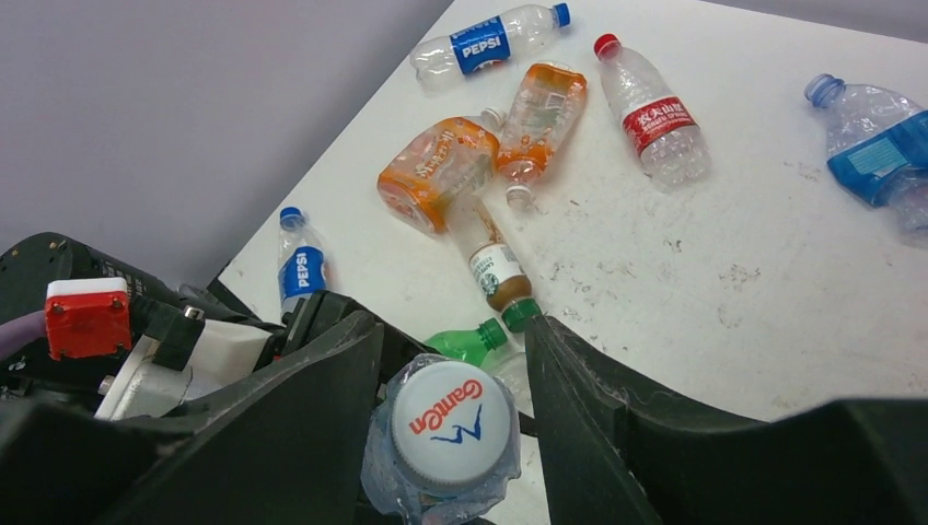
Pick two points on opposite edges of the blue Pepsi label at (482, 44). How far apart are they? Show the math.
Physical size ≈ 7.3 cm
Edges: (456, 55), (505, 36)
Size in the image = sqrt((505 - 456)^2 + (55 - 36)^2) = 53 px
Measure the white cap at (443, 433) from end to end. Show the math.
Physical size ≈ 3.2 cm
Edges: (416, 475), (484, 372)
Size in the image = sqrt((484 - 416)^2 + (475 - 372)^2) = 123 px
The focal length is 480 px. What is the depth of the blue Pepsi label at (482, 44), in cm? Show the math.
Depth = focal length * physical size / size in the image = 480 * 7.3 / 53 = 66.1 cm
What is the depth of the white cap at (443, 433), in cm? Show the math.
Depth = focal length * physical size / size in the image = 480 * 3.2 / 123 = 12.5 cm
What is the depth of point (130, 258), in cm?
63.1
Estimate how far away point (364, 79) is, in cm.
79.3
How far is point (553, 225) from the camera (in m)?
0.568
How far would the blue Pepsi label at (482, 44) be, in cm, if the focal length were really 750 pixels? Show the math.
Depth = focal length * physical size / size in the image = 750 * 7.3 / 53 = 103.3 cm
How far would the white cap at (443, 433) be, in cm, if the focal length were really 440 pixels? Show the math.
Depth = focal length * physical size / size in the image = 440 * 3.2 / 123 = 11.4 cm
